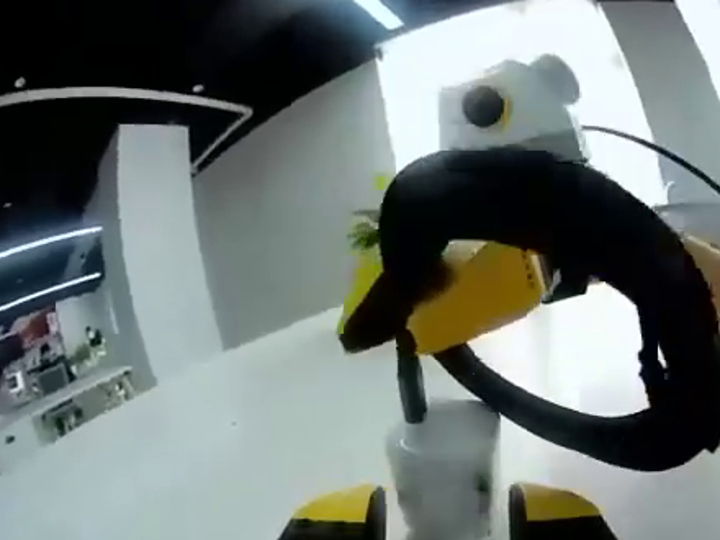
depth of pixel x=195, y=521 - 0.184 m
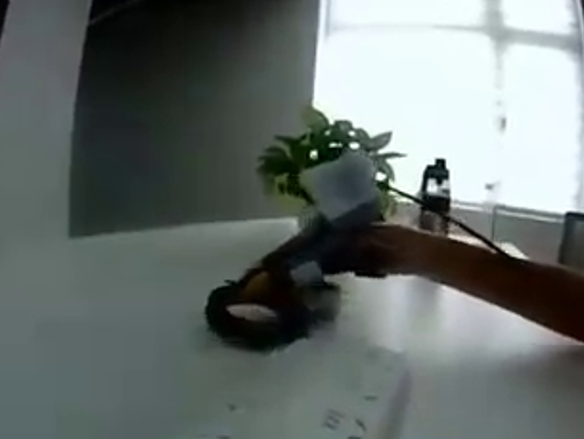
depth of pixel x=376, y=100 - 2.396 m
